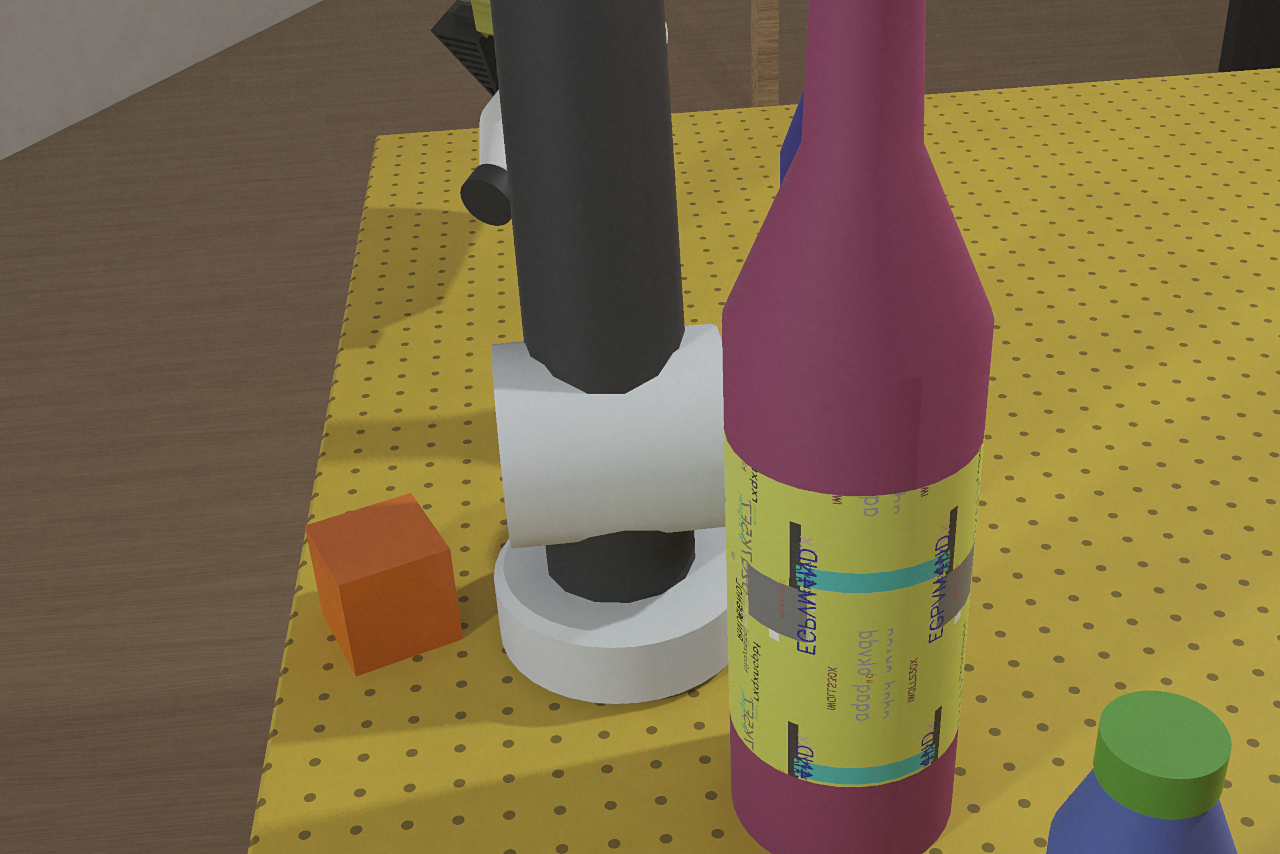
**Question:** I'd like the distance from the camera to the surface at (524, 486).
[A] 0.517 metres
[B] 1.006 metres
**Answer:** A

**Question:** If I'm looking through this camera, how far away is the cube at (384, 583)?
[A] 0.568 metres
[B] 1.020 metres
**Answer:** A

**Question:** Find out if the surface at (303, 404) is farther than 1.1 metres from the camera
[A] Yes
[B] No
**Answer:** A

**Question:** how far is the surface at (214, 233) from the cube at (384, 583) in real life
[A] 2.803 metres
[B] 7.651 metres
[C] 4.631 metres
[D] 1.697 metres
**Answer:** A

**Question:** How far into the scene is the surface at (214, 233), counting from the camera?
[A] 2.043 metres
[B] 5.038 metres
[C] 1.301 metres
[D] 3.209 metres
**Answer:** D

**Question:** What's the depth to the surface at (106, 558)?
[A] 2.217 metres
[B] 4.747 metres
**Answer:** A

